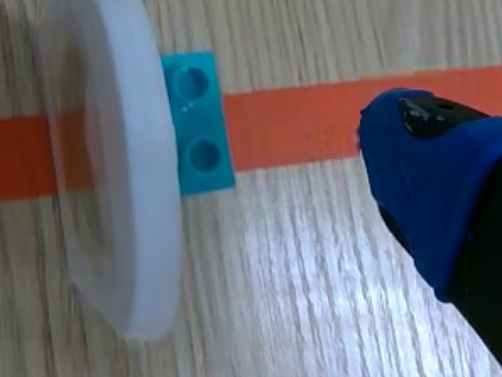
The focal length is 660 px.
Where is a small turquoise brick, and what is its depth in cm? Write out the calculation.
Pixel: (205, 166)
Endpoints: (189, 52), (208, 191)
Span in pixels = sqrt((208 - 189)^2 + (191 - 52)^2) = 140 px
Actual span: about 3.1 cm
Distance from the camera = focal length * actual span / span in pixels = 660 * 3.1 / 140 = 14.6 cm
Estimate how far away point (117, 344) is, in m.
0.158
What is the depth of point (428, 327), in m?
0.171
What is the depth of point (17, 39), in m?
0.165
